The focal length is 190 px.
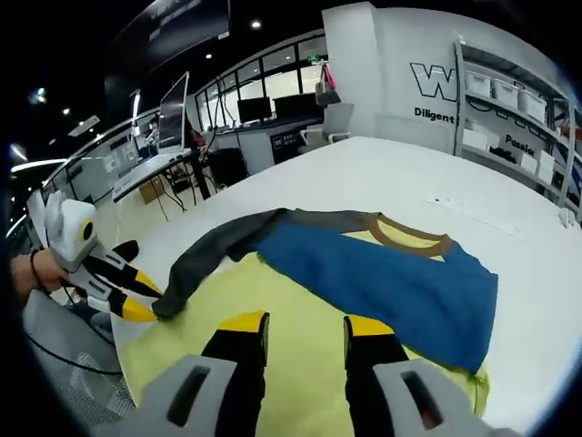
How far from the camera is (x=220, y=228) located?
0.977 ft

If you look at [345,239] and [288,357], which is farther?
[345,239]

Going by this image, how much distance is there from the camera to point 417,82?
60.36 inches

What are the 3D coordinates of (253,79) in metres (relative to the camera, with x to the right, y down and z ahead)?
(-1.137, -3.401, 3.350)

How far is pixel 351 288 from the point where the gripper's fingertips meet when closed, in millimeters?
81

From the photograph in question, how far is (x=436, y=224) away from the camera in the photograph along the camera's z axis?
0.273 m

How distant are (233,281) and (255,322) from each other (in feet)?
0.486

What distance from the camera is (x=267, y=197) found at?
411mm

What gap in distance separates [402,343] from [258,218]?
0.280m

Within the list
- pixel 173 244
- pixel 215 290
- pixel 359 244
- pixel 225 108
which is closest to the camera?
pixel 215 290

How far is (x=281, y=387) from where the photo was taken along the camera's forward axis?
0.118m

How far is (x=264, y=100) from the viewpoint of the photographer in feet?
7.753

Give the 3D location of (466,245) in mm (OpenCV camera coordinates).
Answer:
(263, 29, 221)

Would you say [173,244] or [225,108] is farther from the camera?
[225,108]

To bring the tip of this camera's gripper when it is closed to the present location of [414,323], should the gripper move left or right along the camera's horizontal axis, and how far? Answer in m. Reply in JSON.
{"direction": "right", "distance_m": 0.098}

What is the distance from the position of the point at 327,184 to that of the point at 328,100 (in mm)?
2207

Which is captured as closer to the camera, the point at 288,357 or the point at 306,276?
the point at 288,357

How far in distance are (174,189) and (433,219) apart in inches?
140.47

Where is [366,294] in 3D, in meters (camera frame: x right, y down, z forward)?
(0.068, 0.071, 0.186)

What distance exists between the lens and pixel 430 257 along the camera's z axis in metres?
0.215

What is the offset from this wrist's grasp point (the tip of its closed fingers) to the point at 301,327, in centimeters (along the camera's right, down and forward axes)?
(-1.2, 4.2, 4.0)

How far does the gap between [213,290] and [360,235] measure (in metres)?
0.214

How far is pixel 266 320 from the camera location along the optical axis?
0.320 feet

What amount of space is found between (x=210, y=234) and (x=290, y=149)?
203.1 centimetres

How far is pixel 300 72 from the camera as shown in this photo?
2731mm

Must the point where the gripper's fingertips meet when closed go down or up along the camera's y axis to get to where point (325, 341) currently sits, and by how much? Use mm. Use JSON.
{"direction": "down", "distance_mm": 50}

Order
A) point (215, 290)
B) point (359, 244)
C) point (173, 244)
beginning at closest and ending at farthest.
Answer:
1. point (215, 290)
2. point (359, 244)
3. point (173, 244)
